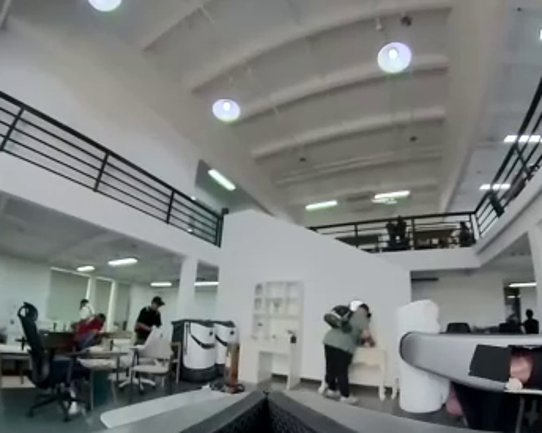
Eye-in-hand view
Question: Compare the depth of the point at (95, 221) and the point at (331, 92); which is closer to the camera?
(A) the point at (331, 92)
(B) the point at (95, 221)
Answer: (B) the point at (95, 221)

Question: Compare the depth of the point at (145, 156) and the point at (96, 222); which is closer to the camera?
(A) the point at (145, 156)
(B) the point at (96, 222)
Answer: (B) the point at (96, 222)

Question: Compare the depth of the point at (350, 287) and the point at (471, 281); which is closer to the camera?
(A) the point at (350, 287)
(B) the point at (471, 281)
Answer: (A) the point at (350, 287)

